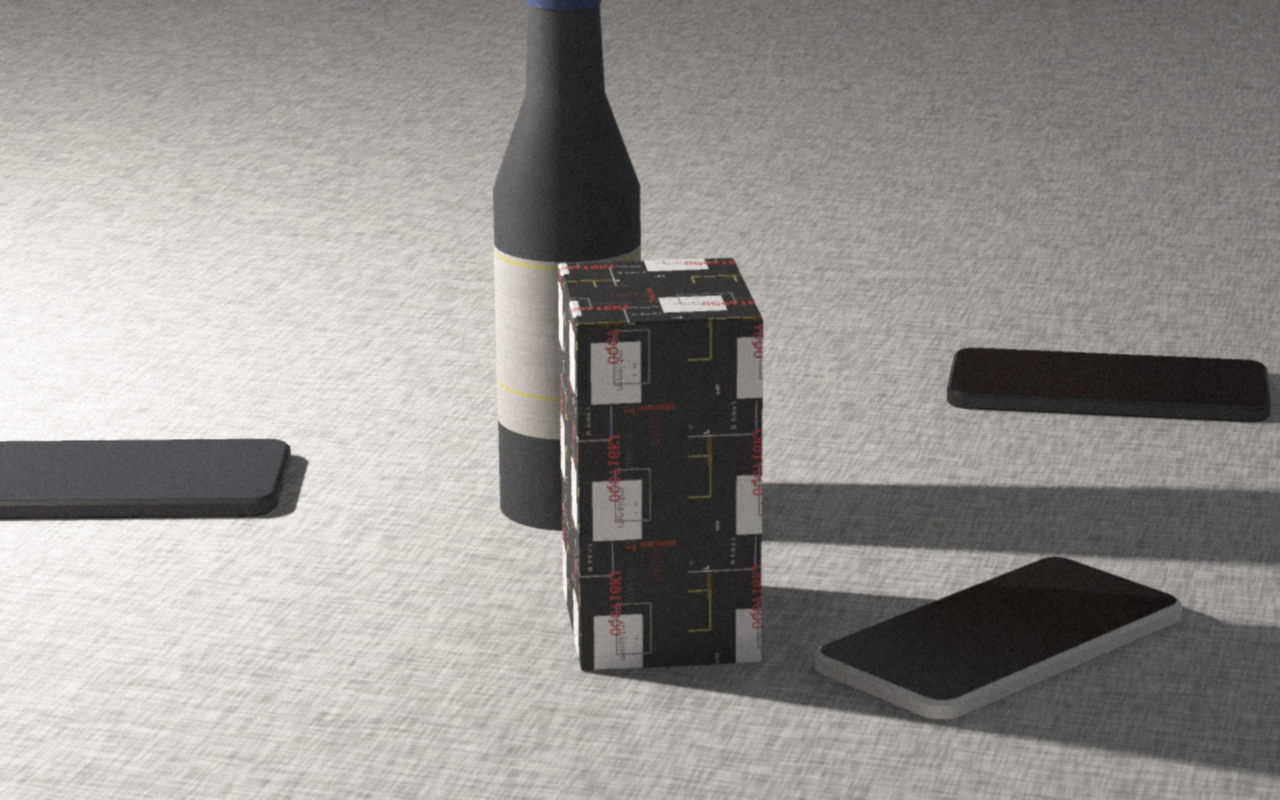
(1) What distance separates the box located at 661,462 from the phone located at 1109,384, in meters?
Solution: In the real scene, the box located at 661,462 and the phone located at 1109,384 are separated by 0.37 metres, point to point.
(2) is the spot at pixel 1113,576 more distant from the lens than the phone located at 1109,384
Solution: no
(3) At what distance from the camera does the spot at pixel 1027,598 appear, in meters?
Solution: The camera depth at the spot at pixel 1027,598 is 1.14 metres.
(4) What depth does the camera see the spot at pixel 1041,548 at, in meters?
Solution: The spot at pixel 1041,548 appears at a camera distance of 1.21 metres.
(5) The spot at pixel 361,143 from the spot at pixel 797,558, distance, in meters?
Solution: The Euclidean distance from the spot at pixel 361,143 to the spot at pixel 797,558 measures 0.73 metres.
(6) Let me know the depth of the box located at 661,462. Answer in meters.
Solution: From the viewpoint of this photo, the box located at 661,462 is 1.08 metres away.
